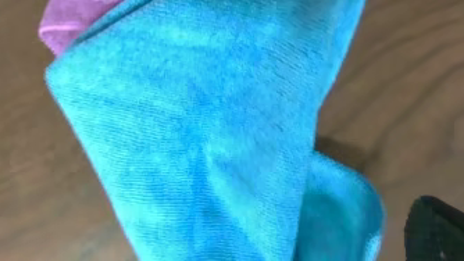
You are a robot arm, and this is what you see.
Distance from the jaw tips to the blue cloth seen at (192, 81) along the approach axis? Roughly 14.0 cm ahead of the tips.
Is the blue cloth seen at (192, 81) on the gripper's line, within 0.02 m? No
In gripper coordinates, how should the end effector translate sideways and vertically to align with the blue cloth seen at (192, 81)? Shift 0.4 cm to the right and 3.5 cm down.
